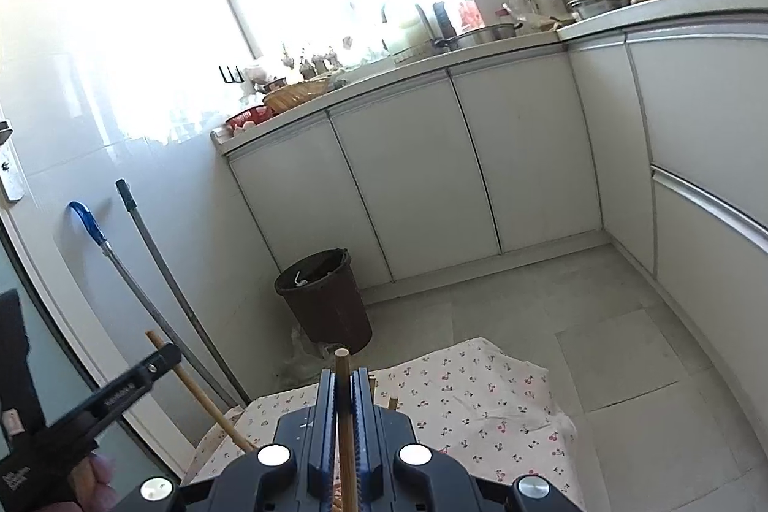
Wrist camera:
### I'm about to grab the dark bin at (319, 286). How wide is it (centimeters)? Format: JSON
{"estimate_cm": 21.3}

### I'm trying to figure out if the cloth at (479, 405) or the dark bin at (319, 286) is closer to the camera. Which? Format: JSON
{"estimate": "cloth"}

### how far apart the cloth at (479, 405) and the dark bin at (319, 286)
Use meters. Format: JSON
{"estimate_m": 0.658}

